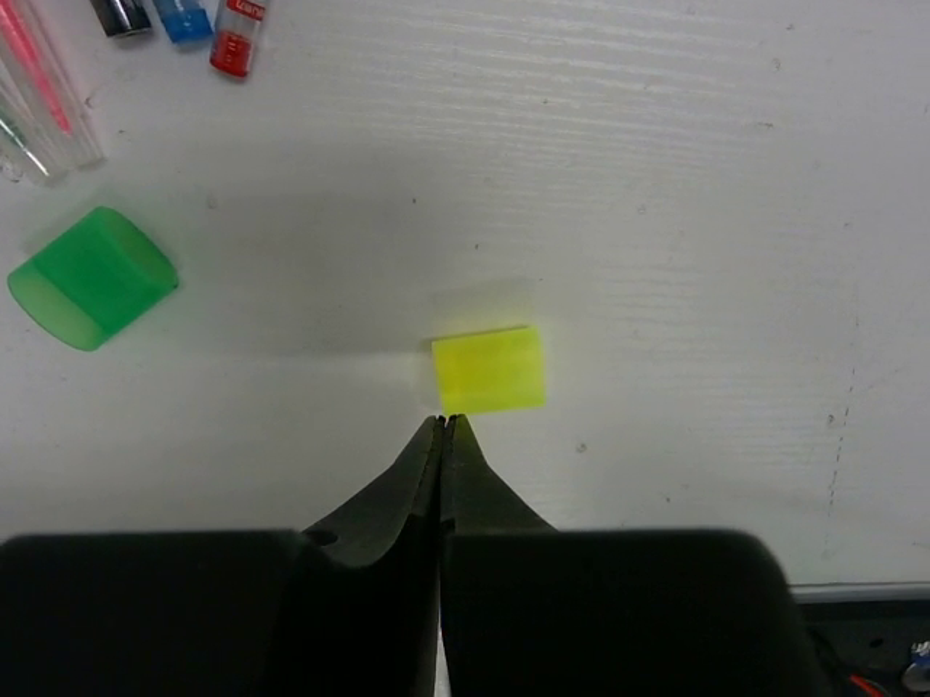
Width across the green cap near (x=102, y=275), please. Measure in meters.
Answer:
I'd estimate 0.035 m.
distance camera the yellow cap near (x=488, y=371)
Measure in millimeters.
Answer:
The camera is 171 mm from the yellow cap near (x=488, y=371).
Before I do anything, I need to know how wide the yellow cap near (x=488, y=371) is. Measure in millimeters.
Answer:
The yellow cap near (x=488, y=371): about 32 mm.
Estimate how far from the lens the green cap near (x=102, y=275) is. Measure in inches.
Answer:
Estimated at 5.6 in.
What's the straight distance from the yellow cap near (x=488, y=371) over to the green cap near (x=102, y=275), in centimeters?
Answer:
Close to 10.5 cm.
